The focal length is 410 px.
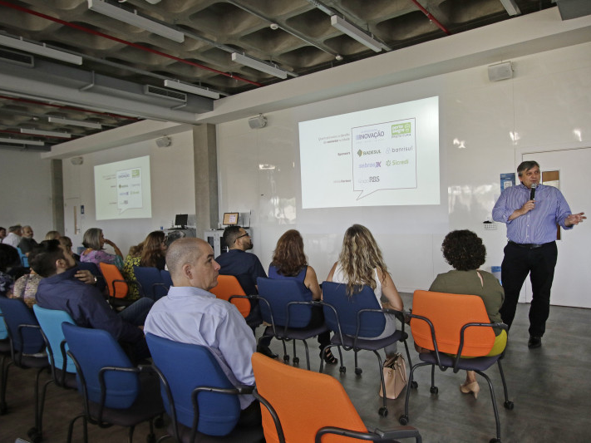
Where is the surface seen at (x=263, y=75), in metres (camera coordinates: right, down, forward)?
(-0.58, -2.64, 7.43)

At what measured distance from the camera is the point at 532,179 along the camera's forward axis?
3.59m

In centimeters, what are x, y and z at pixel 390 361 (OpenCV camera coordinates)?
(63, 94, 273)

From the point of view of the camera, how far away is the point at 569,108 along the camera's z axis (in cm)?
504

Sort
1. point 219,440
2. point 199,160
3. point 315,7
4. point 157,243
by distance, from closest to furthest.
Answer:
point 219,440
point 157,243
point 315,7
point 199,160

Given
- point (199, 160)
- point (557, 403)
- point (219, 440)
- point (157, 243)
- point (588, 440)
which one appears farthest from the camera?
point (199, 160)

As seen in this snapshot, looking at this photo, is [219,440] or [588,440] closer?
[219,440]

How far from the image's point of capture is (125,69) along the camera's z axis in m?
6.87

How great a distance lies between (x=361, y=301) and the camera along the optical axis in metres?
2.57

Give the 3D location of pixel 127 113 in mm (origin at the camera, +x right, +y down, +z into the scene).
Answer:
(-3255, -2097, 8017)

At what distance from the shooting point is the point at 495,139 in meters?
5.60

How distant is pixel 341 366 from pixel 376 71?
4.53m

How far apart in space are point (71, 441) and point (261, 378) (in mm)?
1680

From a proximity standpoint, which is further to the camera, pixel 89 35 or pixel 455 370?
pixel 89 35

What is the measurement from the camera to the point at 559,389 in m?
2.75

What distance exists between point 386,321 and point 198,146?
7.30m

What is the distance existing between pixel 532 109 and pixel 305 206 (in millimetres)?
3904

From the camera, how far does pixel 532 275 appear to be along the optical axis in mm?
3601

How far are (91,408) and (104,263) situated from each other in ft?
8.65

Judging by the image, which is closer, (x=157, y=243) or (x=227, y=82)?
(x=157, y=243)

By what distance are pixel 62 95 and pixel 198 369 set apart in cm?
704

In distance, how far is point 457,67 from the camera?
5.78 m

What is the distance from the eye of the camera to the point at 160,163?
1029 centimetres
